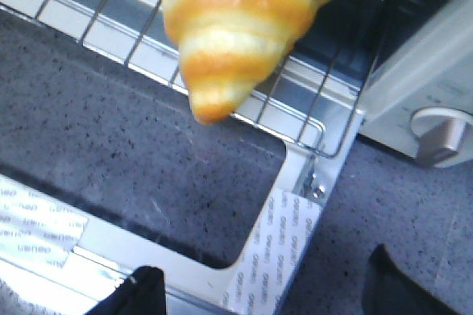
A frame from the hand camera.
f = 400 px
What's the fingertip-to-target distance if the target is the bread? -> ~0.103 m
